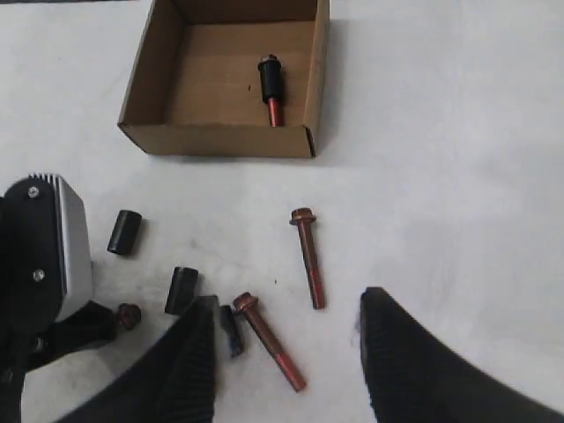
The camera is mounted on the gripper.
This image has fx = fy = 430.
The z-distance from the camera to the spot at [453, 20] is 13.7 inches.
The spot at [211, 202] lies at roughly 12.7 inches from the camera.
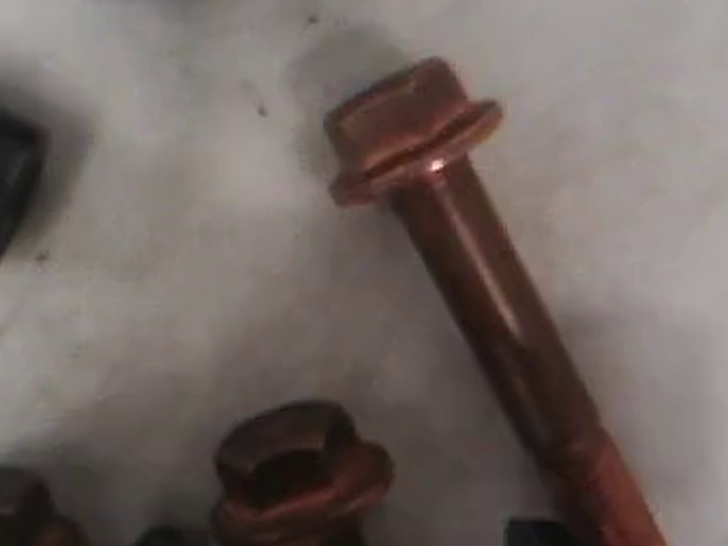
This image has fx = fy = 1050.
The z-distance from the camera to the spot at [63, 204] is 5.0 inches.
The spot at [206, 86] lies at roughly 5.2 inches from the camera.
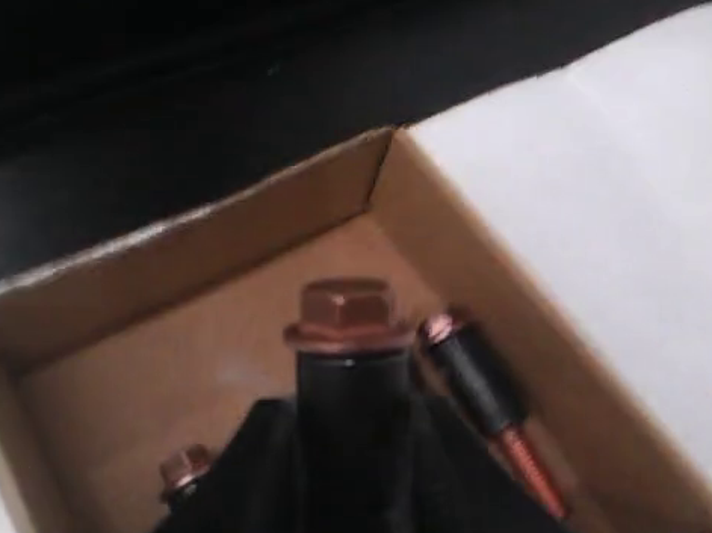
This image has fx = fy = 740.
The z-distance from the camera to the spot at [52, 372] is 9.7 inches.
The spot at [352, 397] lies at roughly 4.1 inches from the camera.
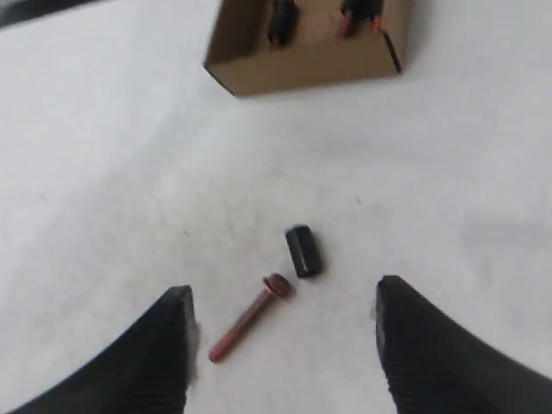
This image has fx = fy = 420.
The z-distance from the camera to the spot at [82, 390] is 2.9 inches.
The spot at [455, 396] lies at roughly 3.0 inches from the camera.
